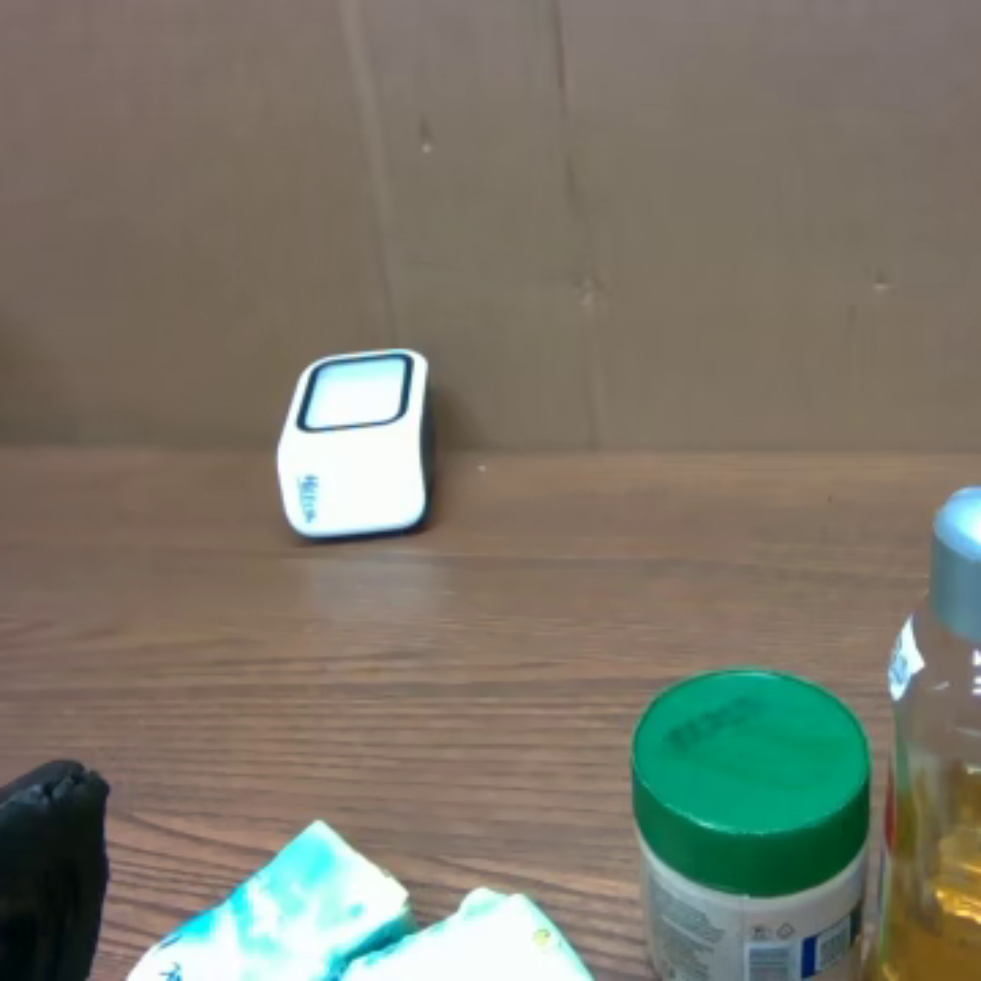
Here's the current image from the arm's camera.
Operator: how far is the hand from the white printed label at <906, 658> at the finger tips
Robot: 13.8 centimetres away.
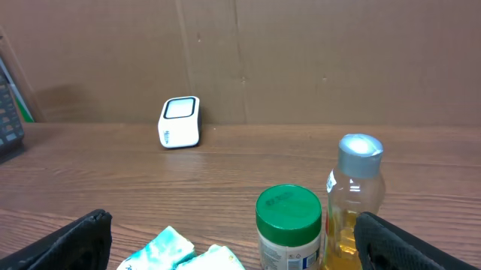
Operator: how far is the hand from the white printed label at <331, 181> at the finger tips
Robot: 13.7 centimetres away.
